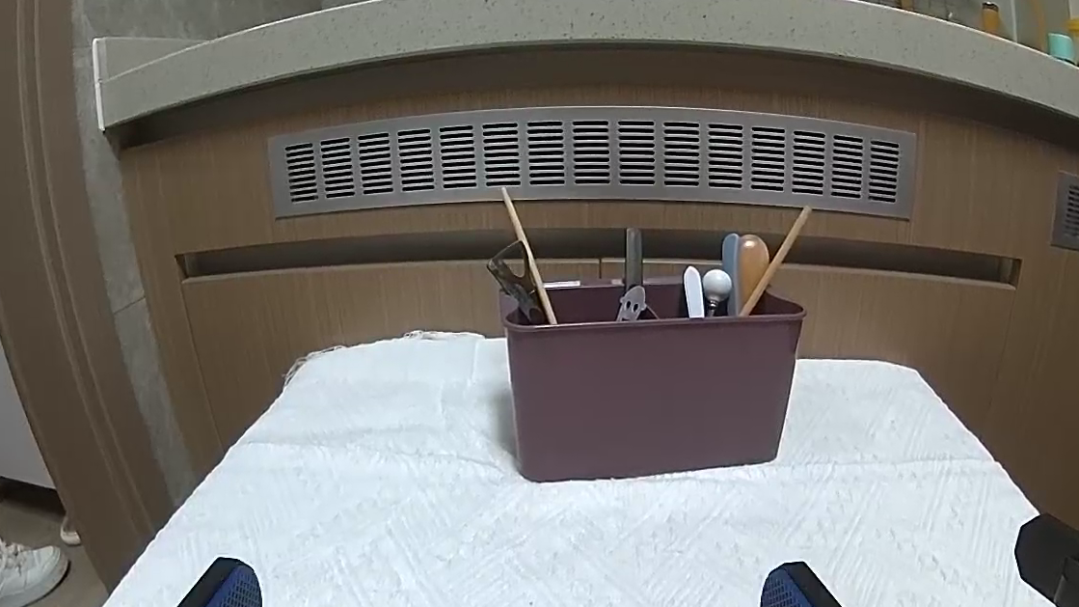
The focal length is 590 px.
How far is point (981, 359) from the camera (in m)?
0.470
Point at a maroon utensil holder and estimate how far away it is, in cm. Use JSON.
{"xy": [610, 398], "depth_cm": 34.7}
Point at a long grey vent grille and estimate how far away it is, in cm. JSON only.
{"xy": [546, 153], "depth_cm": 46.6}
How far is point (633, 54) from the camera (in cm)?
42.1
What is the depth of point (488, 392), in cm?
48.4
